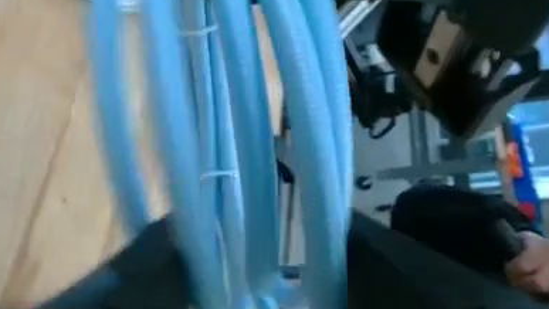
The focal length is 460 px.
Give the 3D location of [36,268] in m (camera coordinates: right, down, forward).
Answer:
(-0.109, 0.052, 0.199)

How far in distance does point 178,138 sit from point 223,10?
2.4cm

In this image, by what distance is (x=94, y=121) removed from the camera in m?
0.242

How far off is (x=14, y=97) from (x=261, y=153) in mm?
168

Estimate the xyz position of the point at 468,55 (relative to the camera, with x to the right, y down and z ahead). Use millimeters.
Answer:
(67, -35, 170)

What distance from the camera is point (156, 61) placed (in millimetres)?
77

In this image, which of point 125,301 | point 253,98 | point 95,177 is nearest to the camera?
point 125,301

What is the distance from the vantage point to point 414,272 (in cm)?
7.4

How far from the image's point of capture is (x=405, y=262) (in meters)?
0.078

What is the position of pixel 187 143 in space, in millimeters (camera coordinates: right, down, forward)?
(-15, -2, 79)

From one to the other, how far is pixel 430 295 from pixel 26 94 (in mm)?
202

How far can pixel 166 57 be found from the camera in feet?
0.253

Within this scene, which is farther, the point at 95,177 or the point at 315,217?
the point at 95,177

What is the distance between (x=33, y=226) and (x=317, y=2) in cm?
17.6

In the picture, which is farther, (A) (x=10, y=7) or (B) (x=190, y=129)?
(A) (x=10, y=7)

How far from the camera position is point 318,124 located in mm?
81

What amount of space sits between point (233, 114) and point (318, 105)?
0.015 metres

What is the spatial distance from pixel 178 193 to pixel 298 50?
33 millimetres

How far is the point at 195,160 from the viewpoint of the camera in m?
0.080

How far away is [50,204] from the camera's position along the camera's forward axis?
21.0 cm

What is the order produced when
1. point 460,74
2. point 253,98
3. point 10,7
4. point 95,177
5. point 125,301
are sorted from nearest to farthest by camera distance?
point 125,301
point 253,98
point 460,74
point 10,7
point 95,177

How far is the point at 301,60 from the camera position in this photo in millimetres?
80

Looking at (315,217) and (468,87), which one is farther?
(468,87)
